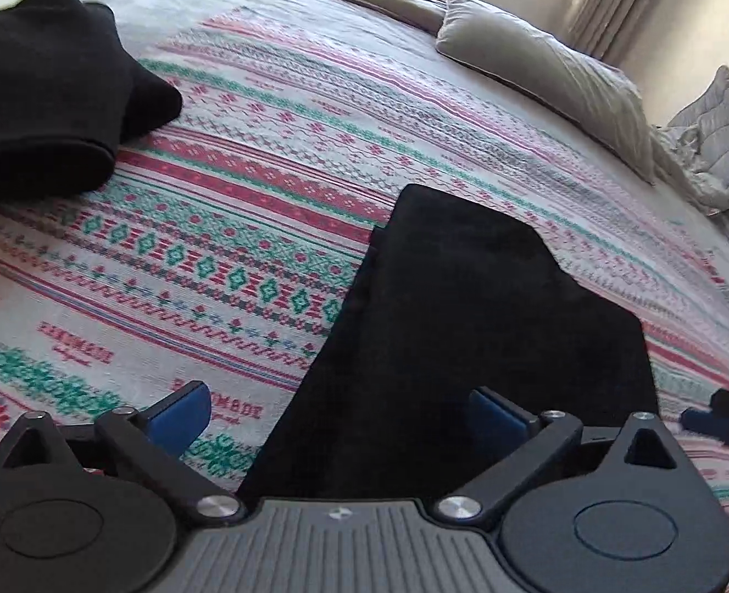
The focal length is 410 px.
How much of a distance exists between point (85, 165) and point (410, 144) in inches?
10.97

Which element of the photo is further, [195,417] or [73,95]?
[73,95]

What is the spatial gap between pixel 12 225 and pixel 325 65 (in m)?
0.380

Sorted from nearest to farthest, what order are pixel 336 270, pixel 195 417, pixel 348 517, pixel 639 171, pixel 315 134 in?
pixel 348 517, pixel 195 417, pixel 336 270, pixel 315 134, pixel 639 171

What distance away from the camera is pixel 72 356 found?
5.94 inches

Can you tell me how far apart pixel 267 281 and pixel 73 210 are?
0.127 metres

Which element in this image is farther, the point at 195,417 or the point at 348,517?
the point at 195,417

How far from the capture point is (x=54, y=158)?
0.168 meters

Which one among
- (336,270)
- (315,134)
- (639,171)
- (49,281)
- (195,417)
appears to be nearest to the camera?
(195,417)

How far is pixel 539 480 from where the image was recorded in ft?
0.240

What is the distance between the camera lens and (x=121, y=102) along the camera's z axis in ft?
0.694

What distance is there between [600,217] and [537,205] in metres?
0.142

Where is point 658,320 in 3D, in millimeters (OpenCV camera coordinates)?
(315, 25, 357)

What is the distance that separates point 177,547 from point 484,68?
90.6 centimetres

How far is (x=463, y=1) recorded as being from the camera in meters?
0.793

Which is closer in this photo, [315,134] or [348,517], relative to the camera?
[348,517]

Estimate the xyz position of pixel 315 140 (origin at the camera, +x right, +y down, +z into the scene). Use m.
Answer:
(-0.039, -0.125, 0.314)

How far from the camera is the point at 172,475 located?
6.7cm

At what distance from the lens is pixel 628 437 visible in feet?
0.255

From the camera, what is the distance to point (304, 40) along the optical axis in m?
0.466

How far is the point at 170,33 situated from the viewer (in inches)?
14.88

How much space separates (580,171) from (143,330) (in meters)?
0.611

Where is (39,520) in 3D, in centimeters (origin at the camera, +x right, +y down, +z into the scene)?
(-5.3, 3.7, 4.4)
